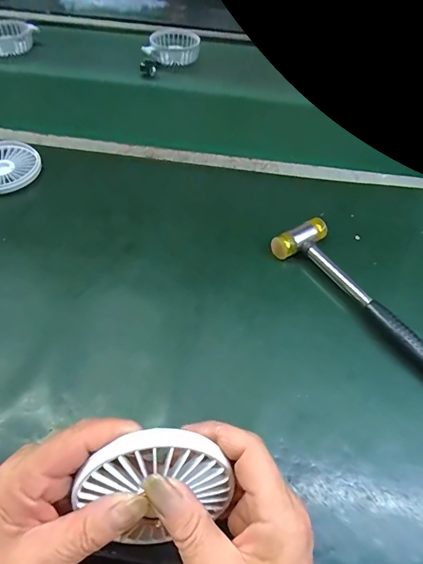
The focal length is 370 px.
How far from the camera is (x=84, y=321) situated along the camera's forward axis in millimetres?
330

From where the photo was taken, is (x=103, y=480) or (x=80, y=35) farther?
(x=80, y=35)

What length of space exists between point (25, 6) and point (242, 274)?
1038mm

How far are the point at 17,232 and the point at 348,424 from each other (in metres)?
0.368

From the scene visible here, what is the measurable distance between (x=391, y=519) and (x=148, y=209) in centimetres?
37.1

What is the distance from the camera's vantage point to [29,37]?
721mm

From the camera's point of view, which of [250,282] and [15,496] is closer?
[15,496]

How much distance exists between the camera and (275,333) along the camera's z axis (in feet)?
1.120

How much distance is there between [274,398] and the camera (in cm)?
29.6

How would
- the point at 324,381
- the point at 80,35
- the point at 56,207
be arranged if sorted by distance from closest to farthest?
the point at 324,381, the point at 56,207, the point at 80,35

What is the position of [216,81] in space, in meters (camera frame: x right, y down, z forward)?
(0.010, -0.424, 0.777)

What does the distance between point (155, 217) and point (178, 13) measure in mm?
755

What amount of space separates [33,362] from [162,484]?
0.168m

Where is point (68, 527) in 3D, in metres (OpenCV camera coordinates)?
(-0.071, 0.121, 0.182)

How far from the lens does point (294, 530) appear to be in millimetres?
176

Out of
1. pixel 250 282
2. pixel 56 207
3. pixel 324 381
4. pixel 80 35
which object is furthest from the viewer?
pixel 80 35

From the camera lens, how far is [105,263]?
0.378 metres

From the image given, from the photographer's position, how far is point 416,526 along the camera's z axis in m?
0.250

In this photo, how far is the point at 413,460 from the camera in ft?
0.911

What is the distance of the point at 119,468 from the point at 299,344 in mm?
196

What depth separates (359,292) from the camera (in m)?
0.348

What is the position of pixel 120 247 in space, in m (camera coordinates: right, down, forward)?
(-0.098, -0.037, 0.396)

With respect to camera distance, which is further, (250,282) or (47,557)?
(250,282)
